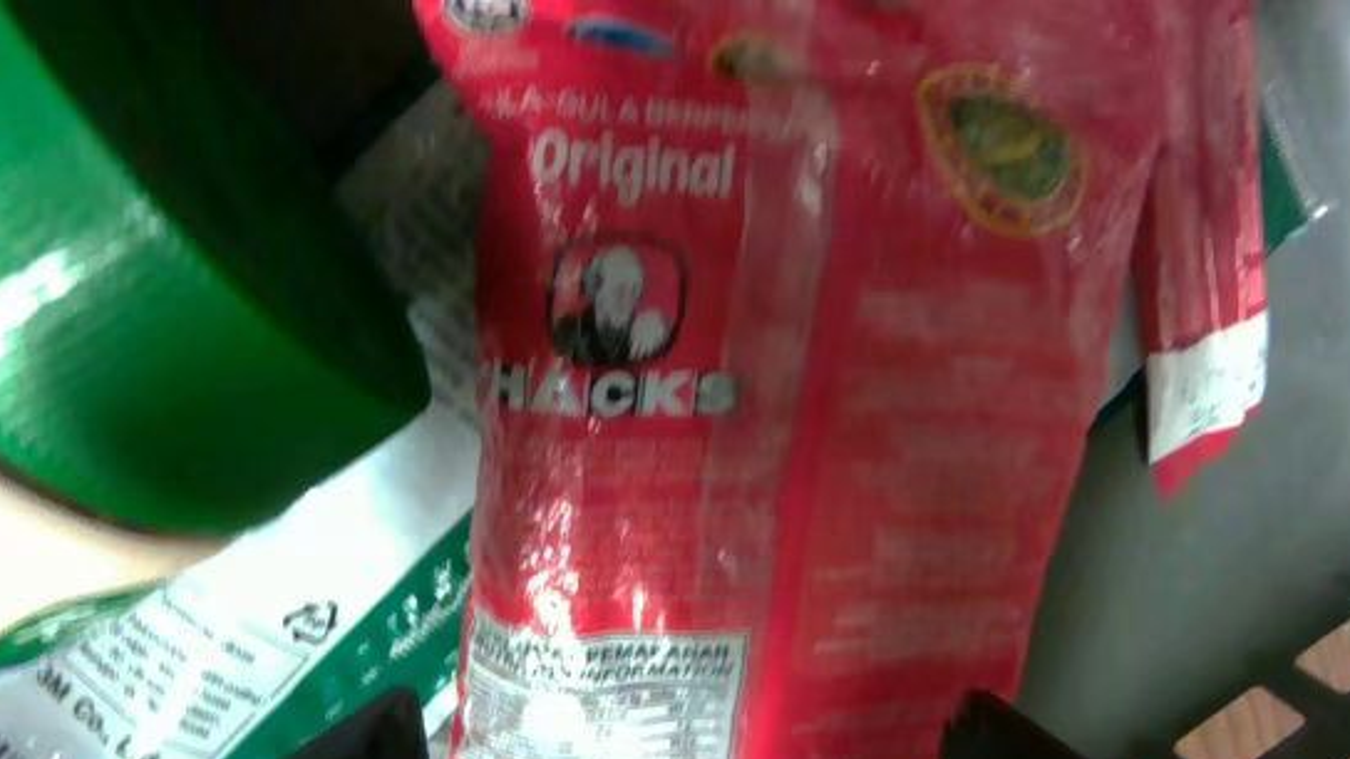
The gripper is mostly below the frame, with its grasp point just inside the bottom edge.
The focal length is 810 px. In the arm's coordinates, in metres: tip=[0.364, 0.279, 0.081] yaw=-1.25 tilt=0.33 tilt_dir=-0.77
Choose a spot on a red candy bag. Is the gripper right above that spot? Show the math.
Red candy bag: pixel (817, 187)
Going straight down, the gripper lands at: (628, 641)
Offset right in the image ≈ 0.024 m
Offset up in the image ≈ 0.062 m
Image right, in the arm's axes = (cos(yaw), sin(yaw)) = (cos(-1.25), sin(-1.25)) = (0.315, -0.949)
Image up, in the arm's axes = (-sin(yaw), cos(yaw)) = (0.949, 0.315)
Move = offset right × image right + offset up × image up = 0.024 × (0.315, -0.949) + 0.062 × (0.949, 0.315) = (0.066, -0.003) m
Goal = tip + move = (0.364, 0.279) + (0.066, -0.003) = (0.430, 0.276) m
Length of the move = √(0.066² + (-0.003)²) = 0.066 m
Lined up (within 0.02 m)? 0.066 ≥ 0.02, so no
